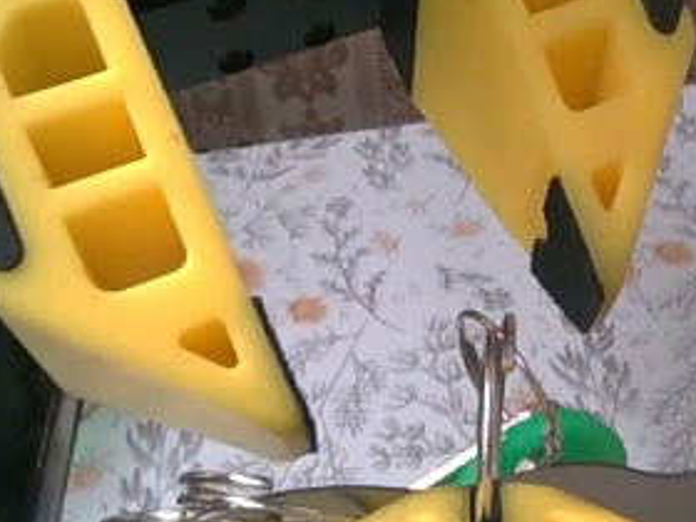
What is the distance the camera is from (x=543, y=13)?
0.390 ft

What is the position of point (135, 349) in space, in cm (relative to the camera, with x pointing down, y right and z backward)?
(0.9, -2.2, -10.9)

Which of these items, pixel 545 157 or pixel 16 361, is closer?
pixel 545 157

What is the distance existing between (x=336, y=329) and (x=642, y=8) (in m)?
0.402

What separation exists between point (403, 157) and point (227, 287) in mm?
530

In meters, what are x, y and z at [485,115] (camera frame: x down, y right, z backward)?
(-0.021, 0.020, -0.135)

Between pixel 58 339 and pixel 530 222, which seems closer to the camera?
pixel 58 339

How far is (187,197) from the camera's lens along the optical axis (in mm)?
111

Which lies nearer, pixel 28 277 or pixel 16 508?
pixel 28 277

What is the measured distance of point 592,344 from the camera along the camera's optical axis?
479 mm

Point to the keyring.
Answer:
(488, 376)

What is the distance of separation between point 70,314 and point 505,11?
0.203ft

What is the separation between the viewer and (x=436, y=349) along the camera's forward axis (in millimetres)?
492

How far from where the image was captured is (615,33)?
11.9cm

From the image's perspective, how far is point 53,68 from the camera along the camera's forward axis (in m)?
0.119

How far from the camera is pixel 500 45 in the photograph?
0.121 metres

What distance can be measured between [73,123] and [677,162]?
53.5 centimetres

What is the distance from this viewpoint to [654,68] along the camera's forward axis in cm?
11.9
